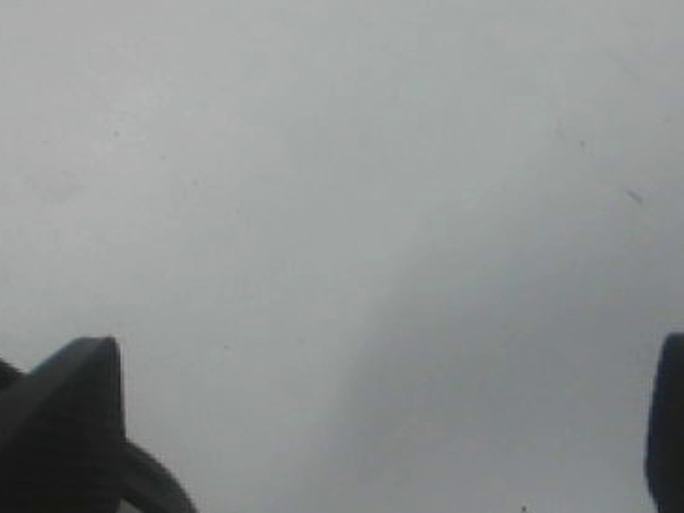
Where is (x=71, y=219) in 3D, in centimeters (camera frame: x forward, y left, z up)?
(27.8, 7.9, 1.1)

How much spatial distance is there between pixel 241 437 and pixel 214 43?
0.384ft

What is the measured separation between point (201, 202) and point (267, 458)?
0.253 ft

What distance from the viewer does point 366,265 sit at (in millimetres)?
277

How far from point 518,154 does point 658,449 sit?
167mm

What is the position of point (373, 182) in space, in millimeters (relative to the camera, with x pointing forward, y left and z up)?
(276, -9, 22)

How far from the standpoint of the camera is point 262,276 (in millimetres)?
277

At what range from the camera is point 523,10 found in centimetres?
27.5

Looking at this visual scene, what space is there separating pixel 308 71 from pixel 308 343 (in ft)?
0.267

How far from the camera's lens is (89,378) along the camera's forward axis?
10.9 cm

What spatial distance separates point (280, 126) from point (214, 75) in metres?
0.025

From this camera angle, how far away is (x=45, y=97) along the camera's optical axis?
0.277 meters

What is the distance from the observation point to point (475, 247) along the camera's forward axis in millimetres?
277

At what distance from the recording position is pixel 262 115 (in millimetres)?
276

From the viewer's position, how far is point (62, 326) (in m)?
0.278

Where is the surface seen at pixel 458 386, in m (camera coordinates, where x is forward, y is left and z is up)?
(0.278, -0.035, -0.038)

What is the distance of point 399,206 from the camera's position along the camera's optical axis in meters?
0.277

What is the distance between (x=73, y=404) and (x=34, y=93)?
19.4 centimetres
